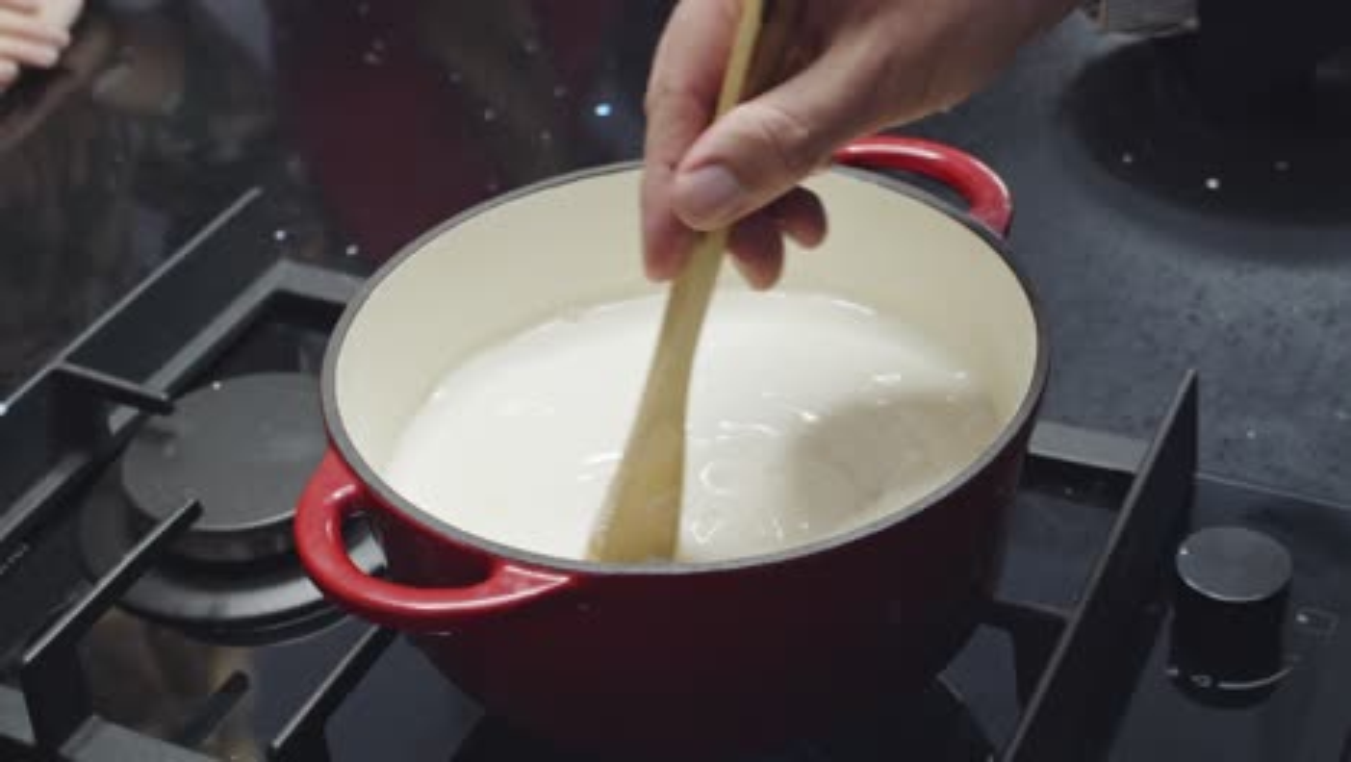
How far is the pot rim located at [668, 567] from where the picture was taken (mm)? A rough figure will do. Spell it out.

eight hundred sixteen millimetres

How far is pixel [24, 422] from where the picture was taken (mm)? A rough figure will do. Spell it out.

one thousand forty-four millimetres

How far is the red pot handle located at [388, 596] from where the picture was taken (mm)? A rough figure will do. Spell it out.

eight hundred twenty-six millimetres

How far is the round burner cap located at [229, 463] from where the picture was taken (mm)? A rough figure will do. Spell it out.

one thousand twenty-three millimetres

How far is the stove burner located at [238, 512] from where the picture was taken (mm)? A rough figure will do. Spell it out.

nine hundred ninety-eight millimetres

How far is pixel [1268, 581] from where the picture was taken (mm)? A rough figure will do. Spell it out.

nine hundred twenty-nine millimetres

Please tell me the depth of pixel [529, 411] as seen from the camera. I need it in mm. A rough figure will do. Spell it out.

nine hundred sixty-seven millimetres

